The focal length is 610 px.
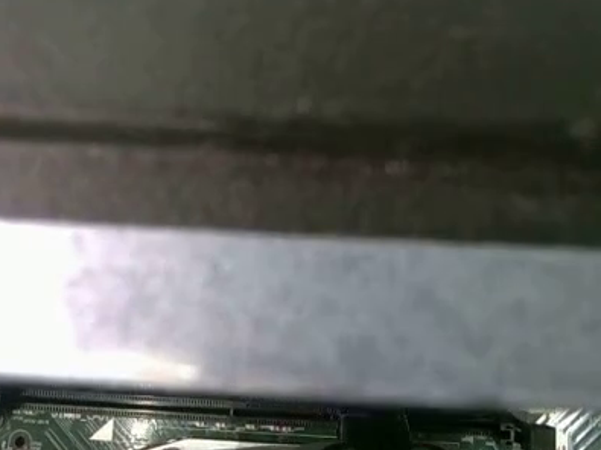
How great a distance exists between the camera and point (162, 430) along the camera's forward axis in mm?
173

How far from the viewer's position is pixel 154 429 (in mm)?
173

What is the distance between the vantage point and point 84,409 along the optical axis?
0.17 metres

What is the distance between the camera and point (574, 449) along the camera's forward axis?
0.550 feet

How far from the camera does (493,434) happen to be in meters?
0.17

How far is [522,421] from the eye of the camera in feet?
0.52

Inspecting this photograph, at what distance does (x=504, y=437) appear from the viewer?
0.546 feet

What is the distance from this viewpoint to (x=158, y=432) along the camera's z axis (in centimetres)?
17.3
